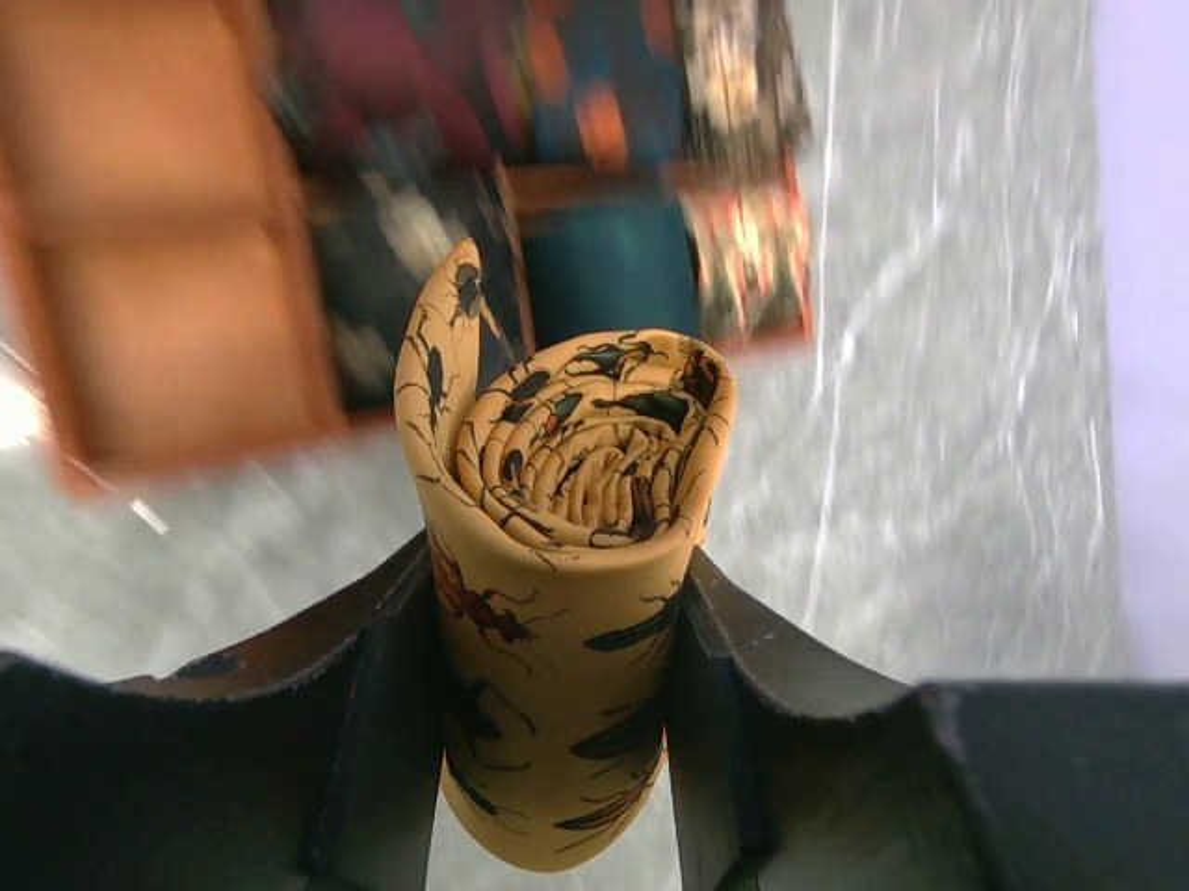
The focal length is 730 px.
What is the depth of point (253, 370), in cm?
27.6
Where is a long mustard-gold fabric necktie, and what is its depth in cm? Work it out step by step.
Location: (567, 477)
Endpoints: (474, 837), (575, 340)
Apparent size = sqrt((575 - 474)^2 + (837 - 340)^2) = 507 px
True size: about 9.1 cm
Distance = focal length * true size / apparent size = 730 * 9.1 / 507 = 13.1 cm
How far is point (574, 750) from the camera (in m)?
0.11
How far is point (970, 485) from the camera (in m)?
0.57
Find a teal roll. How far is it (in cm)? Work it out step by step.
Location: (604, 268)
Endpoints: (526, 280), (693, 268)
Apparent size = sqrt((693 - 526)^2 + (280 - 268)^2) = 167 px
True size: about 7.4 cm
Distance = focal length * true size / apparent size = 730 * 7.4 / 167 = 32.3 cm
